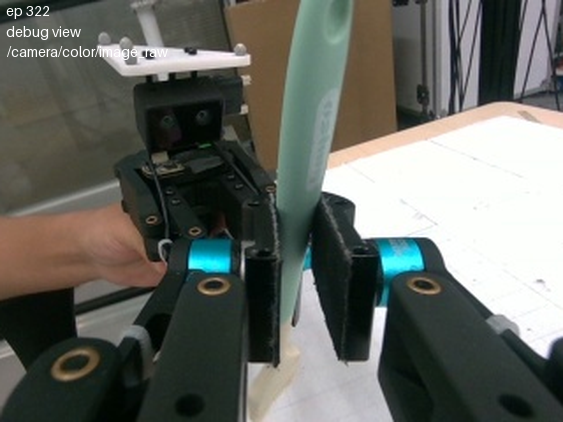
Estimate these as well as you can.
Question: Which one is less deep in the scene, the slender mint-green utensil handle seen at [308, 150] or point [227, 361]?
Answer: Point [227, 361]

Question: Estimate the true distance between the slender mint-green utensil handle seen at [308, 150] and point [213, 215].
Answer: 13.1 centimetres

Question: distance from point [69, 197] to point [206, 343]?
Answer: 280.5 centimetres

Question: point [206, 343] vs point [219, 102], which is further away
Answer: Point [219, 102]

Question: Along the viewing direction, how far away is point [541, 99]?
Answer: 237.5 centimetres

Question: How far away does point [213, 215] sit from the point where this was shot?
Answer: 21.1 centimetres

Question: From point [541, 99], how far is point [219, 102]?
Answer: 275.4 centimetres

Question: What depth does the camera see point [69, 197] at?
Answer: 247.1 centimetres

